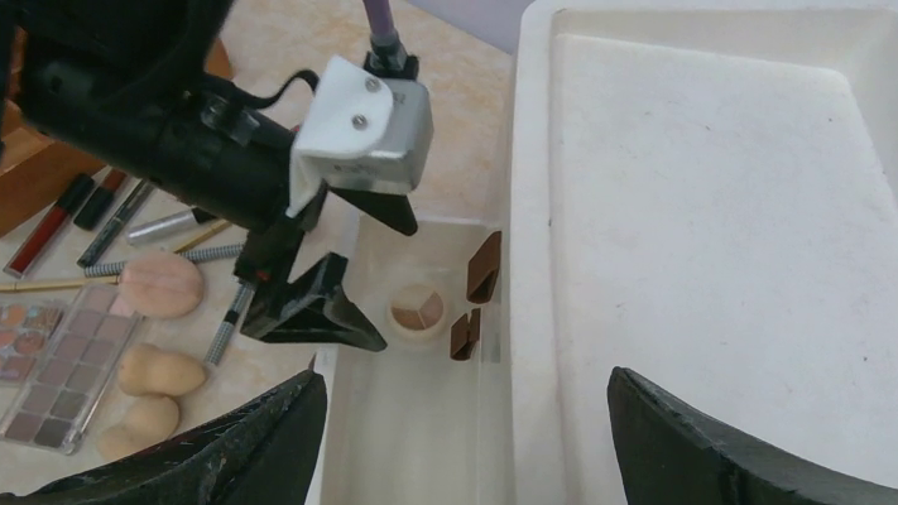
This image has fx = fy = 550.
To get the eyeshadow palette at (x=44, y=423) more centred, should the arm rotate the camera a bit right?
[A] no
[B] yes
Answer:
[A]
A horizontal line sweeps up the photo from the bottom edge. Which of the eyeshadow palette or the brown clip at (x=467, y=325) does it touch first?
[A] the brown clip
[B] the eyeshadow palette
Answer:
[B]
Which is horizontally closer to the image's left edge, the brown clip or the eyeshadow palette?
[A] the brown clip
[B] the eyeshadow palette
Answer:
[B]
